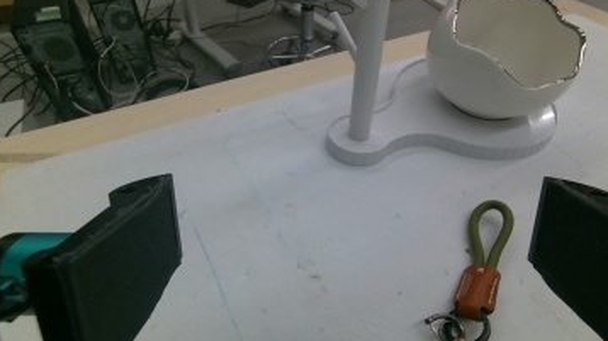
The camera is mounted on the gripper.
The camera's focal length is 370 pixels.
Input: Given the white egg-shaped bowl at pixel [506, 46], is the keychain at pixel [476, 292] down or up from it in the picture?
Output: Down.
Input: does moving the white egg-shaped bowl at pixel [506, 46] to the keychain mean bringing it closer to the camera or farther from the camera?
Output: Closer.
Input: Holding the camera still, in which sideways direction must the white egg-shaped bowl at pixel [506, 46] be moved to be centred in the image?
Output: Left.
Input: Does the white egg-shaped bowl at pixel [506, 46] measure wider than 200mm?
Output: No.
